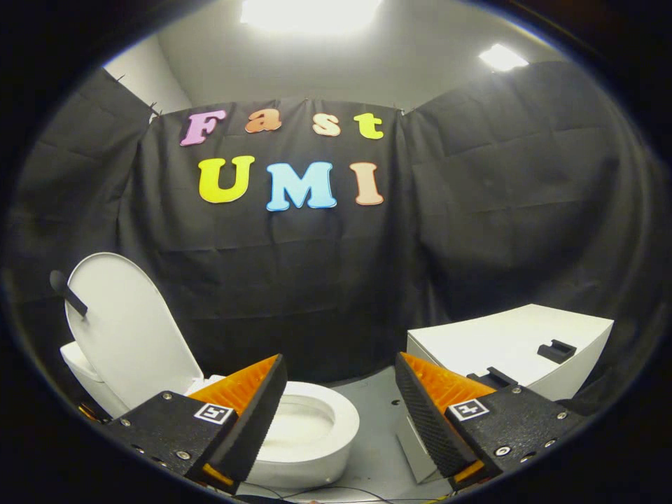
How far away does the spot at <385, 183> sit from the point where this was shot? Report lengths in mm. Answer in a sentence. Relative to the camera, the spot at <385, 183> sits at a depth of 1292 mm.
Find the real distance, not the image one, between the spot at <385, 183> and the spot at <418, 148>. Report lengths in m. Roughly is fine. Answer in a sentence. The spot at <385, 183> and the spot at <418, 148> are 0.35 m apart.
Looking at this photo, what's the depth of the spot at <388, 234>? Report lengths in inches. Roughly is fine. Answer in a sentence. Along the camera's viewing axis, the spot at <388, 234> is 50 in out.
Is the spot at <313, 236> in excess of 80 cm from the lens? Yep.
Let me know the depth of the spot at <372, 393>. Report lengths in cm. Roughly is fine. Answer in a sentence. The spot at <372, 393> sits 93 cm from the camera.
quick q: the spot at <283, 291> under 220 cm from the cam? Yep.
